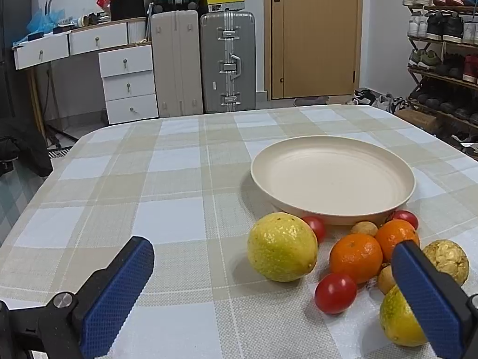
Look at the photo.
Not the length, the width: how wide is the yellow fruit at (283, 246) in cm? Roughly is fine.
about 5 centimetres
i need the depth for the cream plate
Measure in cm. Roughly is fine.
about 35 centimetres
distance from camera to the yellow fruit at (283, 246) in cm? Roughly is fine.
about 19 centimetres
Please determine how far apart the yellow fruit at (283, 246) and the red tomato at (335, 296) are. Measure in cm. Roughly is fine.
about 5 centimetres
